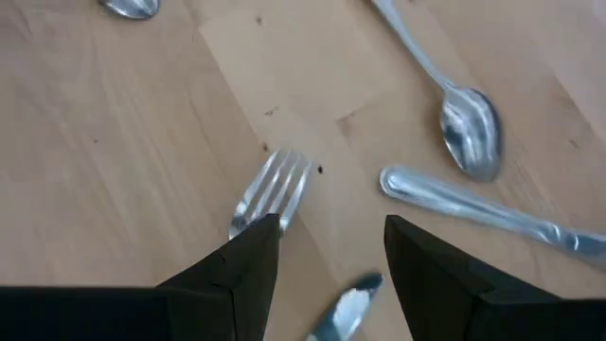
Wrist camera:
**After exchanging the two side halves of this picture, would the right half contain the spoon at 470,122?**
No.

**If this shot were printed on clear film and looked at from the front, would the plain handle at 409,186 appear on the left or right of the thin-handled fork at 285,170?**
Right.

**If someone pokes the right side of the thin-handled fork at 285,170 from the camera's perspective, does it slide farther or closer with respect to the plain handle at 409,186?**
Farther.

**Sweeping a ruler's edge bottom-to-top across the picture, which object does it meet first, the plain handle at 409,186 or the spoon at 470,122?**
The plain handle.

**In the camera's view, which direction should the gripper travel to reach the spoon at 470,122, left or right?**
Right.

